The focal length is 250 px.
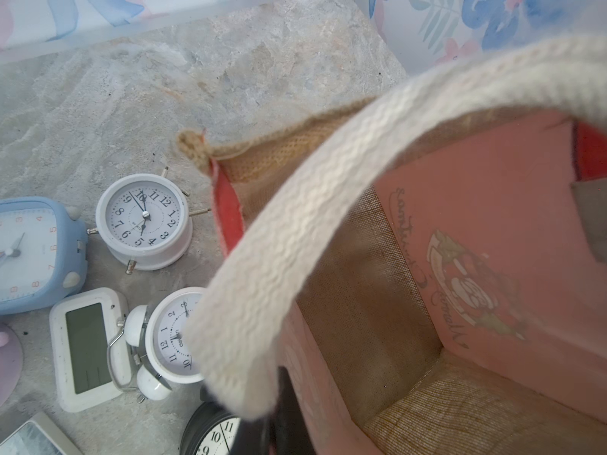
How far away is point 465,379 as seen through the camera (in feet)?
0.851

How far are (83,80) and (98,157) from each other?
10.3 centimetres

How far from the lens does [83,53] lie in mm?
300

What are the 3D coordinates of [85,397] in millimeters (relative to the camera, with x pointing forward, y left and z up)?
(190, 180, -131)

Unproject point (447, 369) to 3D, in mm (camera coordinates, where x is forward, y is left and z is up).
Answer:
(280, -148, -138)

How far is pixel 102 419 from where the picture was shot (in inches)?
8.33

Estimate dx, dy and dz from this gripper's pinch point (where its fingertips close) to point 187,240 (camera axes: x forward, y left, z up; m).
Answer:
(0.171, 0.117, 0.038)

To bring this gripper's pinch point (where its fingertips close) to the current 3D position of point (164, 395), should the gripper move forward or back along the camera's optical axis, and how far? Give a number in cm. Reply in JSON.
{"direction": "forward", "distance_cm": 11.0}

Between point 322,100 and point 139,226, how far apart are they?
1.056ft

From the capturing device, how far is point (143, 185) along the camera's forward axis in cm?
24.1

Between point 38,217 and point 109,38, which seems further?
point 109,38

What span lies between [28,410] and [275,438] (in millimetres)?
285

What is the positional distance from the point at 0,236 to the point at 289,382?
0.942ft

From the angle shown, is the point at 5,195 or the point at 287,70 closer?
the point at 5,195

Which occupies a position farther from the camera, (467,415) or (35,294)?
(467,415)

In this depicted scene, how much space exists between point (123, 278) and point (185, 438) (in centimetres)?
15.5

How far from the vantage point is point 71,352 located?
195mm

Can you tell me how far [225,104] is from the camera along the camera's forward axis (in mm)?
351

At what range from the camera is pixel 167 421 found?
22.9 centimetres

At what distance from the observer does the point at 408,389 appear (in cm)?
28.1

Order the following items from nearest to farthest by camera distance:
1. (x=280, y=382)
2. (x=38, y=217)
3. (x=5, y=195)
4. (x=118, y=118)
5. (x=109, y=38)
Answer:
1. (x=280, y=382)
2. (x=38, y=217)
3. (x=5, y=195)
4. (x=118, y=118)
5. (x=109, y=38)

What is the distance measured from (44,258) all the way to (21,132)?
0.515 feet

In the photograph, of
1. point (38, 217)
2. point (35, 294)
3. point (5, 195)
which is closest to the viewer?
point (35, 294)

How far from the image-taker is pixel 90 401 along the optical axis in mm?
191

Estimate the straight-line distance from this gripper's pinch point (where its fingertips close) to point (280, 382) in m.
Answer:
0.016

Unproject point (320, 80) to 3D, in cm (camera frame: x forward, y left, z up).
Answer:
(42.4, -2.5, 22.3)

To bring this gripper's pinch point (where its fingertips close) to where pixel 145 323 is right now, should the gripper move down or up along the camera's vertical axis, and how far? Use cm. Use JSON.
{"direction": "down", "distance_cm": 2.9}
